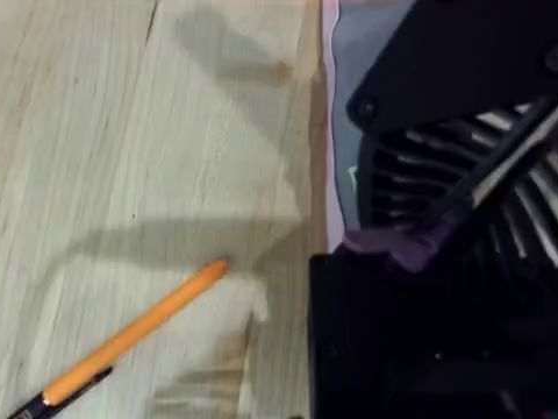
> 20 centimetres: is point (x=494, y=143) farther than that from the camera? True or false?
false
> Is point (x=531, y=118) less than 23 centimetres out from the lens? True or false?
true
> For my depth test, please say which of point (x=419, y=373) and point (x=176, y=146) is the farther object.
point (x=176, y=146)
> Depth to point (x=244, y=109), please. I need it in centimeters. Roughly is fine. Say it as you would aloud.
twenty-six centimetres
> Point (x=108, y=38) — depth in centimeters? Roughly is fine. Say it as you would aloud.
twenty-six centimetres
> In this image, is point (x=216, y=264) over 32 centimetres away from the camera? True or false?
false
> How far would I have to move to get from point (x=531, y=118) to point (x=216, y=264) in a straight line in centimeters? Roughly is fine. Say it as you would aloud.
seventeen centimetres
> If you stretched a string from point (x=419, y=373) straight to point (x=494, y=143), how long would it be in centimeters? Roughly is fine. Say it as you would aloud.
six centimetres
